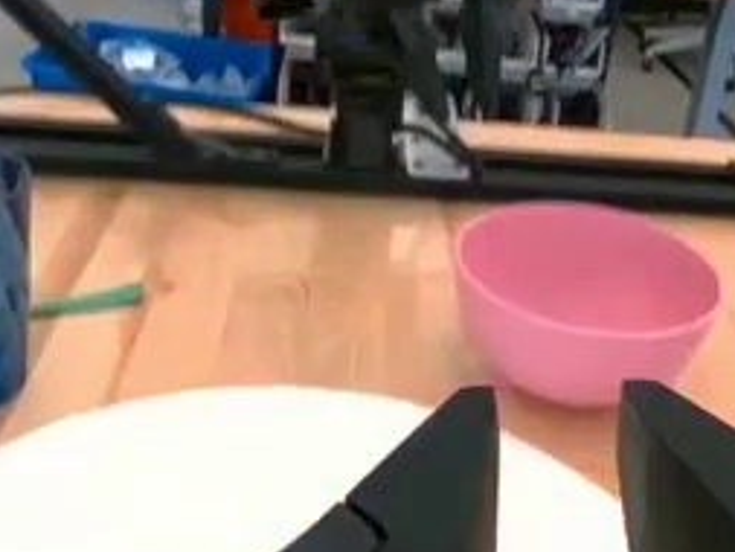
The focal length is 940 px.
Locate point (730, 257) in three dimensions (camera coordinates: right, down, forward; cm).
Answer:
(27.3, -1.4, 68.3)

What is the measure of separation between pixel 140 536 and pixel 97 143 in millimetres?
405

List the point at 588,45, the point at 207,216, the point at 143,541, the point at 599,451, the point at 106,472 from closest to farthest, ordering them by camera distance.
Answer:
the point at 143,541, the point at 106,472, the point at 599,451, the point at 207,216, the point at 588,45

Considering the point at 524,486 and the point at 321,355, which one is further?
the point at 321,355

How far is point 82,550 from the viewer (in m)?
0.40

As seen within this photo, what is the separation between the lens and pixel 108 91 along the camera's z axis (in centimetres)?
69.4

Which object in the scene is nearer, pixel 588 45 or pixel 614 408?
pixel 614 408

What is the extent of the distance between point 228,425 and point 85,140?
0.35m

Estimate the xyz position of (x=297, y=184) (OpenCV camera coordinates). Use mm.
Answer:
(-51, -70, 729)

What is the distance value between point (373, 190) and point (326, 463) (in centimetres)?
31.7

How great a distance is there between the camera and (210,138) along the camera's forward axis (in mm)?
748

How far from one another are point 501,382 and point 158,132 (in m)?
0.34

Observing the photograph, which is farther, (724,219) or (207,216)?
(724,219)

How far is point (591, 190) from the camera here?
73.7cm

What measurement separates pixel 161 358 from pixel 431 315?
164mm

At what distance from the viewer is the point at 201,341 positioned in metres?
0.55

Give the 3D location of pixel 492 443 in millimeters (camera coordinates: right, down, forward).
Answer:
(12, 16, 88)

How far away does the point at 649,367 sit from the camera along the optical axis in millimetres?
460

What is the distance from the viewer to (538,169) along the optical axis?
2.523 ft

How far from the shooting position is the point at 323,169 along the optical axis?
728 mm

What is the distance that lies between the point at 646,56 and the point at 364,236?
3458mm

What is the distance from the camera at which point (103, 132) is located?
29.51 inches

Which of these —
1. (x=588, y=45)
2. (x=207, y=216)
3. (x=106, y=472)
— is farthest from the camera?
(x=588, y=45)
